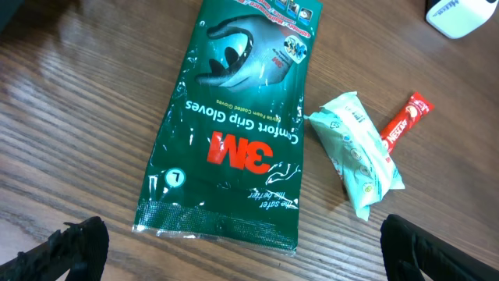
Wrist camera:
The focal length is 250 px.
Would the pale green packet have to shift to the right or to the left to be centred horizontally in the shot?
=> Left.
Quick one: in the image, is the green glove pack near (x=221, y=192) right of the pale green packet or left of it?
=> Left.
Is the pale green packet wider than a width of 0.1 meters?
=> No.
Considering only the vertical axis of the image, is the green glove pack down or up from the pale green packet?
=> Down.
